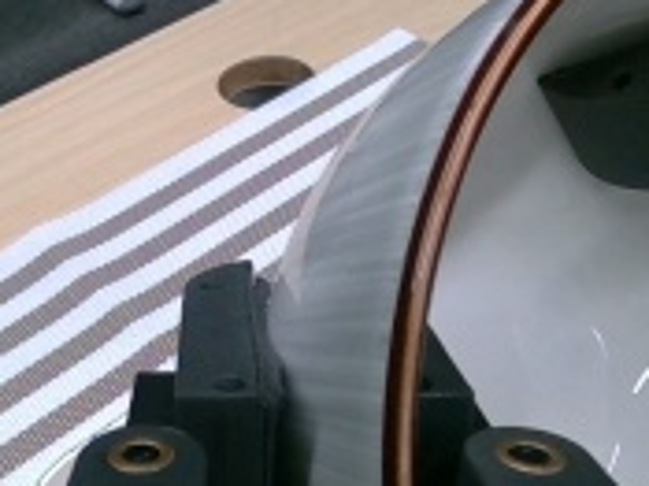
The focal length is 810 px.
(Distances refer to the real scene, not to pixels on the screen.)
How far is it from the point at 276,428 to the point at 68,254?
0.849 feet

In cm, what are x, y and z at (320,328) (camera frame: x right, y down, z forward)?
(-0.1, 0.8, 7.7)

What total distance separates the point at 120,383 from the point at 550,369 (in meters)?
0.17

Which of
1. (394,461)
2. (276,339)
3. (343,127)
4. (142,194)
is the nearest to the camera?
(394,461)

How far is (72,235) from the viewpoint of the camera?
1.075 ft

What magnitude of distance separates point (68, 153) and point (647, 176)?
0.31m

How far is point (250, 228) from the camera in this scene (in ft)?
1.09

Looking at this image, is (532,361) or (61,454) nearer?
(532,361)

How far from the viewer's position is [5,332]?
28.9cm

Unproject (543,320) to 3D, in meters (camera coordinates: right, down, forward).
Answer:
(0.035, 0.013, 0.137)

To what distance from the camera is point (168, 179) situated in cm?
35.5

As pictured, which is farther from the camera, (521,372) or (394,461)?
(521,372)

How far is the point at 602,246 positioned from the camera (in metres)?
0.14

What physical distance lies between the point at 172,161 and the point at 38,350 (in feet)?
0.38

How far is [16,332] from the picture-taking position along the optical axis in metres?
0.29

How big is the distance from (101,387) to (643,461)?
18.2 cm

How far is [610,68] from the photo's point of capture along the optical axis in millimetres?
118

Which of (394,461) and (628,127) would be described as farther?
(628,127)

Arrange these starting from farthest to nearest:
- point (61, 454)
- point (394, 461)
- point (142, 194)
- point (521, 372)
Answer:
1. point (142, 194)
2. point (61, 454)
3. point (521, 372)
4. point (394, 461)

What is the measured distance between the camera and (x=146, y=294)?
0.996 ft

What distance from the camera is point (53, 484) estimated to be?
8.80 inches

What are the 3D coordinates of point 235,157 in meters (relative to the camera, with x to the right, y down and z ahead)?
(-0.041, -0.038, 0.367)

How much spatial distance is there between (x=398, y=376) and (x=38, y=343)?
24.7 centimetres
